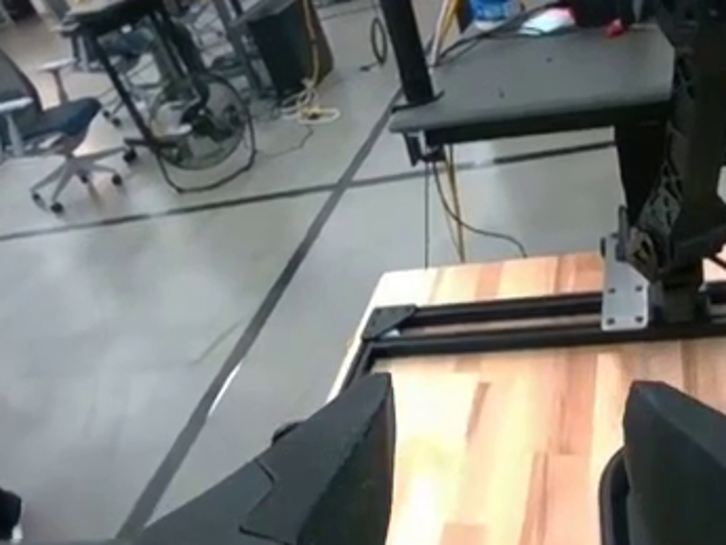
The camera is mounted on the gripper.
Q: how far is the point at [310, 209] from the point at [684, 259] in real life
Answer in m.
A: about 2.80 m
Q: So how far away from us is the point at [310, 209] in this picture (m)?
A: about 3.36 m
Q: How far away does the point at [154, 203] sit from the point where this was shot (m)?
A: about 4.10 m
Q: Not the pixel distance, the real one: how far is the point at [520, 28] from the point at [72, 457] (m)?
A: about 2.03 m
